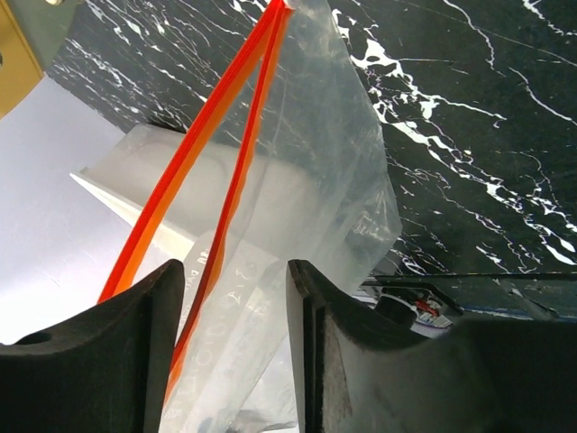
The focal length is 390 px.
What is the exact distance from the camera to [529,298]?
1.347 feet

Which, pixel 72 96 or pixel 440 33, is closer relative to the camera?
pixel 440 33

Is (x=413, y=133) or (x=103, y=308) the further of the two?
(x=413, y=133)

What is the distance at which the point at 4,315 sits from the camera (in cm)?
70.6

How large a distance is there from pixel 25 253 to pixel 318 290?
2.697 ft

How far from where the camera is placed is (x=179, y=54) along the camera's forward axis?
396 millimetres

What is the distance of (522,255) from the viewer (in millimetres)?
354

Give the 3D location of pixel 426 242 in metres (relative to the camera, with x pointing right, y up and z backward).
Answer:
(0.148, -0.028, -0.434)

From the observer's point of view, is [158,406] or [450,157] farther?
[450,157]

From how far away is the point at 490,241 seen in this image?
0.364 m

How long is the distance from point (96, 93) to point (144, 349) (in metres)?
0.707

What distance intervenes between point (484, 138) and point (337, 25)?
0.396 feet

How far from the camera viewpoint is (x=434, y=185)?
0.341m

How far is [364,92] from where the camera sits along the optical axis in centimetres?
29.0

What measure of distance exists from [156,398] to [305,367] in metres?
0.042

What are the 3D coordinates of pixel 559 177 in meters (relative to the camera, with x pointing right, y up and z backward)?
(0.170, 0.025, -0.259)

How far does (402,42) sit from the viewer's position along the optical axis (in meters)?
0.239
